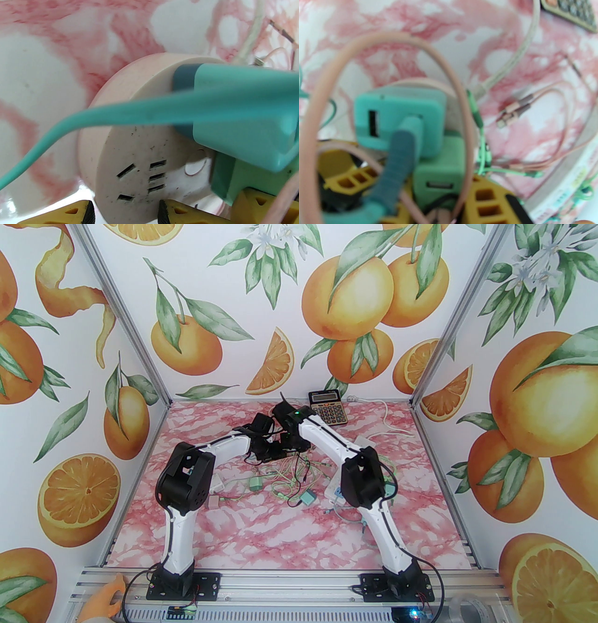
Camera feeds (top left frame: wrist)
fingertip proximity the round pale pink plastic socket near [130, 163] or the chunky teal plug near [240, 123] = round pale pink plastic socket
